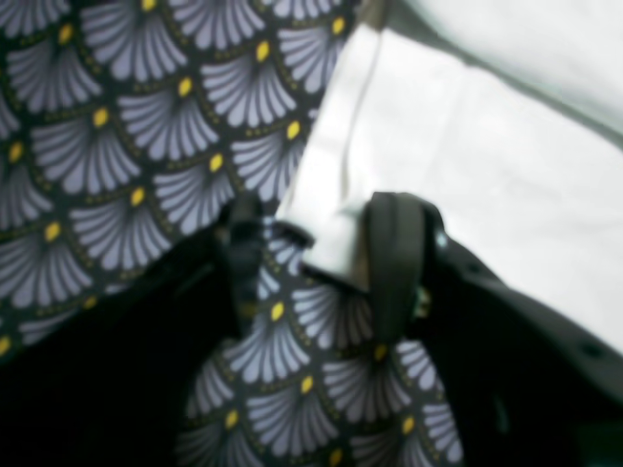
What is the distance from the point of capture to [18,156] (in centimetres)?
11.4

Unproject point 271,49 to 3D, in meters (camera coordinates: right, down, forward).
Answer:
(-0.013, -0.061, 0.118)

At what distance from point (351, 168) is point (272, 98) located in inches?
1.40

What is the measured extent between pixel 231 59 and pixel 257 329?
0.298ft

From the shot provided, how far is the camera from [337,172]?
0.117 meters

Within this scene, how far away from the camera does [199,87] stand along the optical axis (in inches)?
4.63

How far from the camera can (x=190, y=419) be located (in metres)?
0.120

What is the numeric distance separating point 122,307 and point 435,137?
10.3cm

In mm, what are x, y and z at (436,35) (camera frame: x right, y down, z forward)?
(41, -65, 115)

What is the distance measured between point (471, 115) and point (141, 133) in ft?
0.360

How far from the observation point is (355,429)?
0.397ft

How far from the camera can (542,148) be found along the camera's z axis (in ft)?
0.394

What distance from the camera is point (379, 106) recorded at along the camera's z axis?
0.116m

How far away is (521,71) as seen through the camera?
0.114 meters

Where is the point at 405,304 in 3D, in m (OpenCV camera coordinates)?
(0.023, 0.018, 0.086)

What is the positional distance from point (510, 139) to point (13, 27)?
0.167 m

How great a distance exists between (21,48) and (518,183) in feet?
0.558

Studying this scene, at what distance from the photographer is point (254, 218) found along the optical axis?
0.103m
